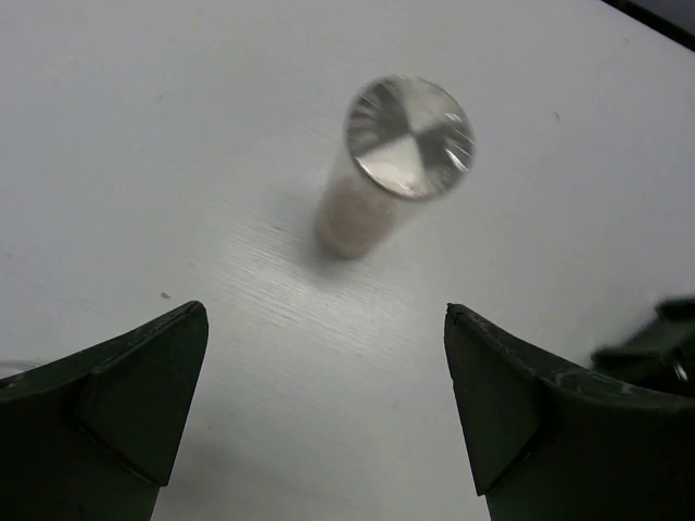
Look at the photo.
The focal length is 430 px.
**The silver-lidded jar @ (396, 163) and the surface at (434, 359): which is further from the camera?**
That would be the surface at (434, 359).

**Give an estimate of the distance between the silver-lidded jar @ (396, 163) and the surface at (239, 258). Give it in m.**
0.174 meters

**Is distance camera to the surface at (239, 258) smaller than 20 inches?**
yep

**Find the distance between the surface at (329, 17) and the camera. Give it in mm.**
404 millimeters.

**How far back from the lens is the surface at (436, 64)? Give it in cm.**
It's 41.5 centimeters away.

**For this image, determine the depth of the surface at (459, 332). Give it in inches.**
Maybe 5.0 inches.

